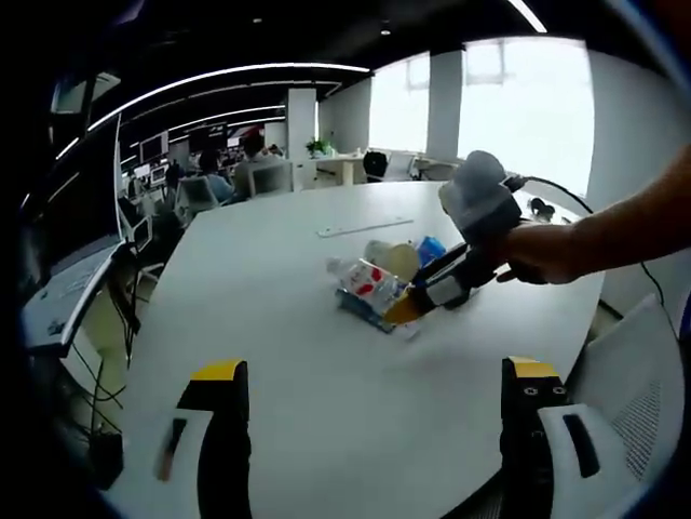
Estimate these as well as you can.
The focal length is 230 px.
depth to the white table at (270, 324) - 30.5 cm
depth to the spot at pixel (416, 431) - 18.0 cm
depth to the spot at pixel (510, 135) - 191.2 cm
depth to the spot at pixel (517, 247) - 16.7 cm
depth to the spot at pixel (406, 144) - 347.4 cm
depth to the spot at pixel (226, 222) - 70.4 cm
